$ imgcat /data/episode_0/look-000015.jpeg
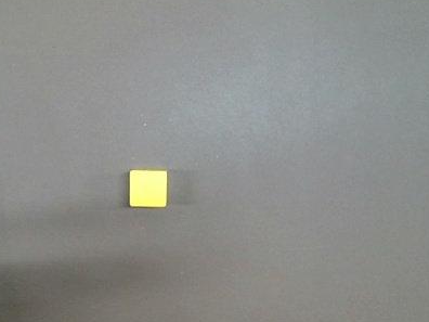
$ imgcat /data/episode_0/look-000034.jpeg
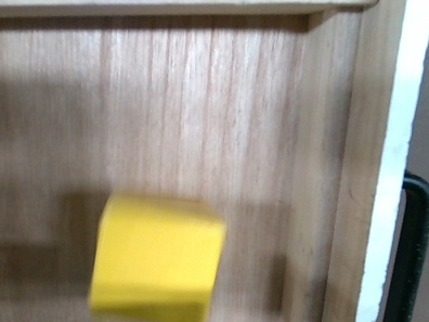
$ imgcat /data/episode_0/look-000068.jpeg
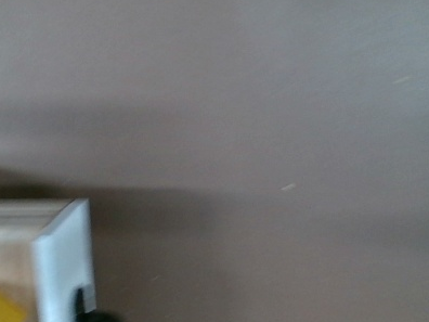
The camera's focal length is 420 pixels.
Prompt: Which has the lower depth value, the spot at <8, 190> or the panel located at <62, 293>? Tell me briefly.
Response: The panel located at <62, 293>, it seems.

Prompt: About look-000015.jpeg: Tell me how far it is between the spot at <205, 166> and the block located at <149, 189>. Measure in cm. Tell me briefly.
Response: ~9.7 centimetres

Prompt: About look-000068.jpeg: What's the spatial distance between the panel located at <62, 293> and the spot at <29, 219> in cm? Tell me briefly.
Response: Straight line: 5.5 centimetres.

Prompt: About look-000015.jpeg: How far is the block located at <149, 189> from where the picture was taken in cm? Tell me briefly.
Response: It's 55.5 centimetres away.

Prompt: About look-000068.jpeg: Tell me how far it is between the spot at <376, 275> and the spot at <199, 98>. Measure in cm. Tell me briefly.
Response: Roughly 24.3 centimetres in a straight line.

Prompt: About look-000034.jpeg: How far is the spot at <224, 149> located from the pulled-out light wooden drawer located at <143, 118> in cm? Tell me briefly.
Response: Best guess: 4.2 centimetres.

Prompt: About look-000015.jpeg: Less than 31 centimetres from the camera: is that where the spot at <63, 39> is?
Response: No

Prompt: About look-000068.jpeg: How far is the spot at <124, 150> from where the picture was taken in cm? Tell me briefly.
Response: 40.2 centimetres from the camera.

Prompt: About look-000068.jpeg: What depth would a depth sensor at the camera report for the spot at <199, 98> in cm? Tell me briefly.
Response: The spot at <199, 98> sits about 39.2 centimetres away.

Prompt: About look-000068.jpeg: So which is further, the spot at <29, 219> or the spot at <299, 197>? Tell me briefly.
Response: The spot at <299, 197> is farther.

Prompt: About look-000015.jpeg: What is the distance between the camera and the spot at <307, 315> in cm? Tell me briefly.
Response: Somewhere near 63.5 centimetres.

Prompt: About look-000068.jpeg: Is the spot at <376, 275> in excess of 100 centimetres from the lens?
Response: No

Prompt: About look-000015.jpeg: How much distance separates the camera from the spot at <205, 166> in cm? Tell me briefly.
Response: I'd estimate 61.2 centimetres.

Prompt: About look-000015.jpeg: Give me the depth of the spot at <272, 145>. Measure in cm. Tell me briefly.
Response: Roughly 62.0 centimetres from the viewpoint.

